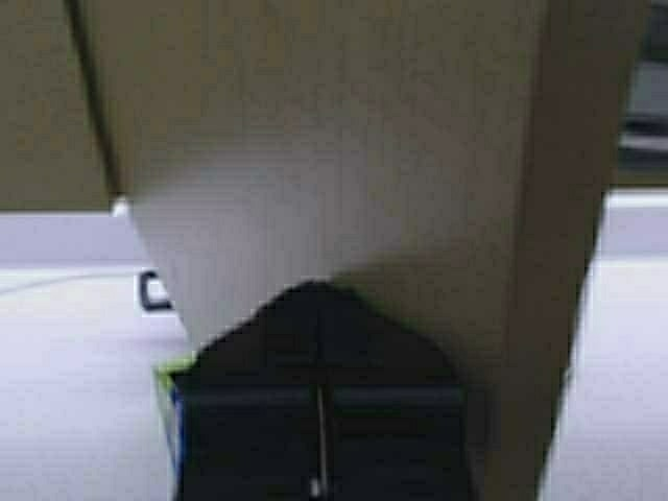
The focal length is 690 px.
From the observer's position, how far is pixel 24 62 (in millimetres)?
447

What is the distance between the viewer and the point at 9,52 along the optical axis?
0.444 meters

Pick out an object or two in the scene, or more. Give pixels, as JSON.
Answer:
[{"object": "tan wood-grain cabinet door", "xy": [334, 157]}]

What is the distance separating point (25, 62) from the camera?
0.447 metres

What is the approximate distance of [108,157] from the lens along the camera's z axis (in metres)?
0.506

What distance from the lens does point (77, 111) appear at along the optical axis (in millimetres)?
468

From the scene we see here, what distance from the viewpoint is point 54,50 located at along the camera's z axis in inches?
17.45
